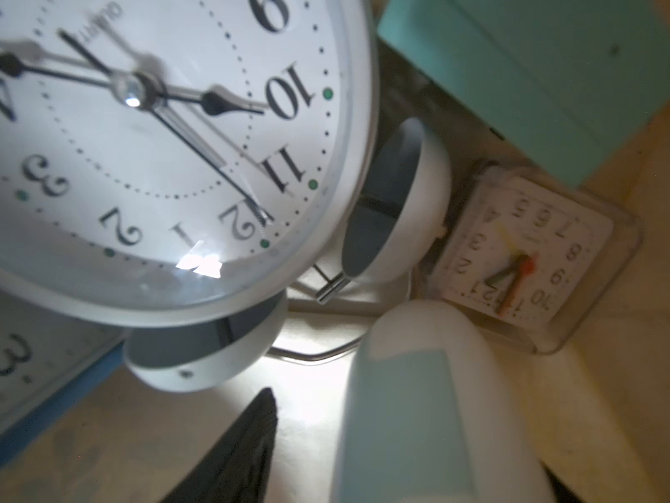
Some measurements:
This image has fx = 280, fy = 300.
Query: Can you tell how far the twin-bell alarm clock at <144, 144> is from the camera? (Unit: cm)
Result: 7.5
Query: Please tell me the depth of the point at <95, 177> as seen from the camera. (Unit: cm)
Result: 7.7
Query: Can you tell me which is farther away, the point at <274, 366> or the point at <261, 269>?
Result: point at <274, 366>
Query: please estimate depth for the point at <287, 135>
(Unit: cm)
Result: 7.4
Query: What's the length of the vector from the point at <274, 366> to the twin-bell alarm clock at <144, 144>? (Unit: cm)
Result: 9.9
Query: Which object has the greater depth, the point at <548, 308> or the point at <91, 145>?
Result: point at <548, 308>
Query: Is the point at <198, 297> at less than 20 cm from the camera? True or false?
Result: true
